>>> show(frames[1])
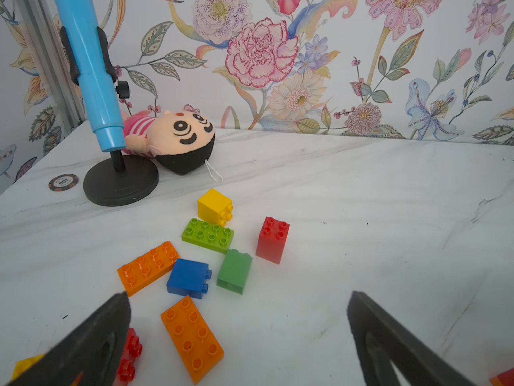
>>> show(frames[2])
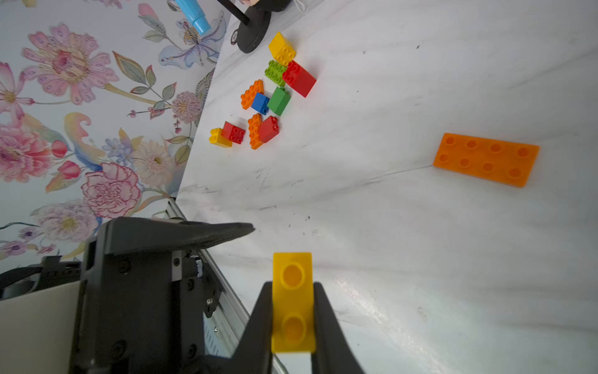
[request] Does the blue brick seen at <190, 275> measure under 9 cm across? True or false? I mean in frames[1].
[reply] True
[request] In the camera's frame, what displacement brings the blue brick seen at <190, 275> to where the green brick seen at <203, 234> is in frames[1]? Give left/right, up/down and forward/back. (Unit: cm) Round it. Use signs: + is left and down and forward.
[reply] -1, -3, 4
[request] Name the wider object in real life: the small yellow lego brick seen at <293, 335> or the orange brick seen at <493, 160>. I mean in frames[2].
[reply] orange brick
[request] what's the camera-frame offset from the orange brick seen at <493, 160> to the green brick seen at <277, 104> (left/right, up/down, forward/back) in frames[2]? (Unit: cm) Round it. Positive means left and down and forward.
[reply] 20, -11, 19
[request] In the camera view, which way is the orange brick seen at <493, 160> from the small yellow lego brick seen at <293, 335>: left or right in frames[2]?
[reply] right
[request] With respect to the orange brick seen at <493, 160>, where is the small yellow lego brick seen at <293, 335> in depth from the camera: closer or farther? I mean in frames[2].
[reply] closer
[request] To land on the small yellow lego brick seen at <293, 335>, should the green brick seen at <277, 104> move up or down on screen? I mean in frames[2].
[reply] down
